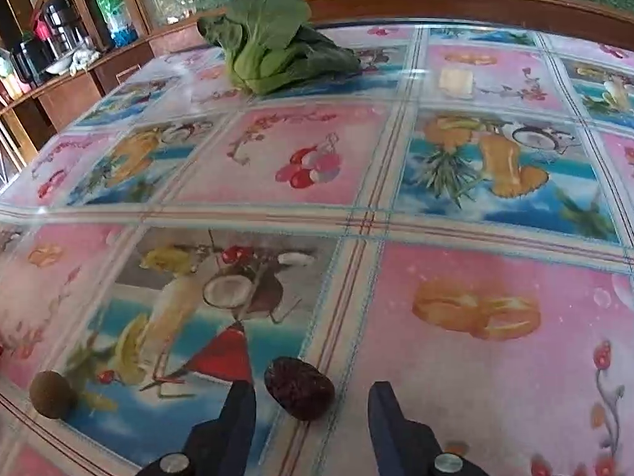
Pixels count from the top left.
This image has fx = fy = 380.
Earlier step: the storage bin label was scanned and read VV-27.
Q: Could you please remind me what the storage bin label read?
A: VV-27
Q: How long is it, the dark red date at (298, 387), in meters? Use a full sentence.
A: Along its longest axis, the dark red date at (298, 387) measures 0.026 m.
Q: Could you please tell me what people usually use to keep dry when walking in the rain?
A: An umbrella or raincoat
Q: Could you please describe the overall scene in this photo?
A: A two-fingered gripper is held over a table covered with a colourful cloth printed with fruit, drinks and beach scenes. A dark red wrinkled date-like item lies near the gripper tips, with a small round brown item to the left. A leafy green vegetable and a small pale block sit farther back, and a cluttered wooden counter is visible in the background.
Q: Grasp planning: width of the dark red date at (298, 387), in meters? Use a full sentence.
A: A gripper closing on the dark red date at (298, 387) needs an opening of about 0.018 m.
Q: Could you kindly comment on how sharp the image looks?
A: The image is somewhat soft and lacks fine detail, though the main items can still be made out.
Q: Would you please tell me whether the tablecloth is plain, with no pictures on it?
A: No, the tablecloth is covered with printed pictures.
